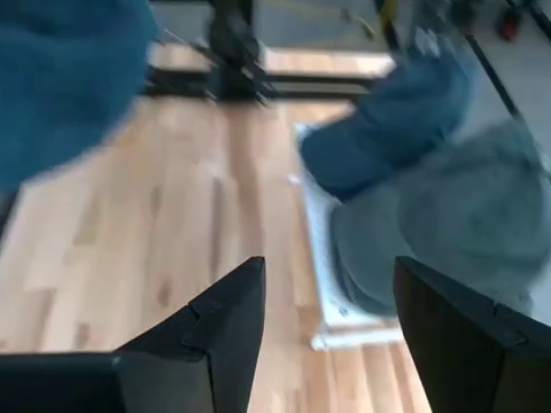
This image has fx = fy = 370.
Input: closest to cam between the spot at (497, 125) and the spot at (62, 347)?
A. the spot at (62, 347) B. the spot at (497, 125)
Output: B
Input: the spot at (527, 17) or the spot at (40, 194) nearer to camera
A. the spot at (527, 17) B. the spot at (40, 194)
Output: B
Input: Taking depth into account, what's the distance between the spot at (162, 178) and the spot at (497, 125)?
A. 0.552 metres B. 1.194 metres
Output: A
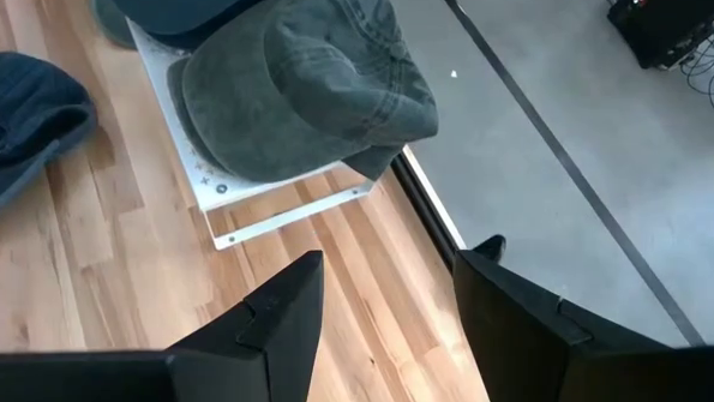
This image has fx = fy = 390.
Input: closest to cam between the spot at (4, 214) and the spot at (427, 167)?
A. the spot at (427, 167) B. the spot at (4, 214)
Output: B
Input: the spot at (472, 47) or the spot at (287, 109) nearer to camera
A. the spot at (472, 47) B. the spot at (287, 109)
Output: B
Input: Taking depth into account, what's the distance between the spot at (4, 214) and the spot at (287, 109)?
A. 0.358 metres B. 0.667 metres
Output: A
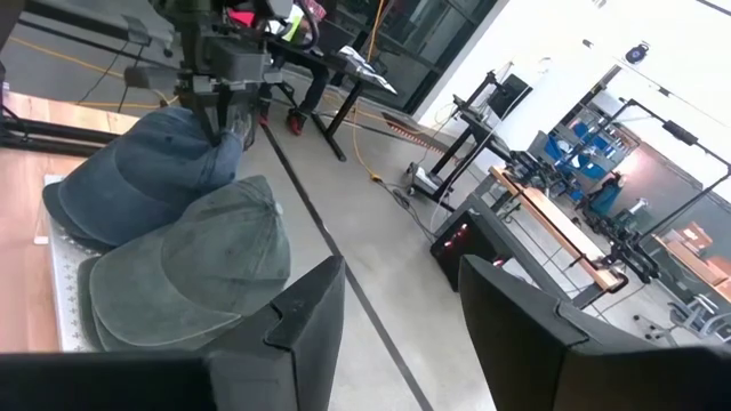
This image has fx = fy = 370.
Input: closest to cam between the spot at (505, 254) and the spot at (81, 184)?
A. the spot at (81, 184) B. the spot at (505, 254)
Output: A
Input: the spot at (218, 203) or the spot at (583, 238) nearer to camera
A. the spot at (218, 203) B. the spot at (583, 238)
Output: A
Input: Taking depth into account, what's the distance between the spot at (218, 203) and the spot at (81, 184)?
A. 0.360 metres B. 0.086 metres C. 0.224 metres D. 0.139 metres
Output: C
